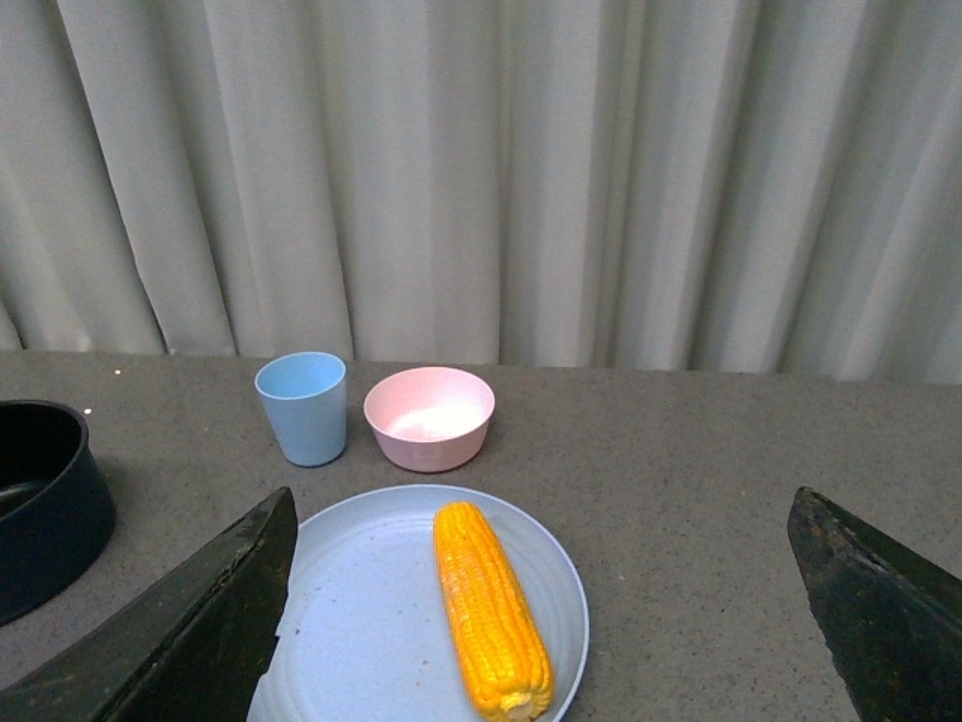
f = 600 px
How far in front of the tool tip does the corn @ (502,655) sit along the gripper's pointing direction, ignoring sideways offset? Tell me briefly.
About 129 millimetres, forward only.
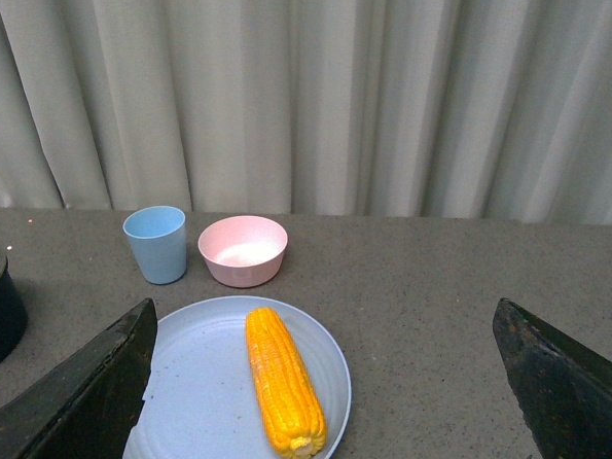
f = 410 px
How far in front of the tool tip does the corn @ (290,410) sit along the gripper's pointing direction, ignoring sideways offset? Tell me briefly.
About 131 millimetres, forward only.
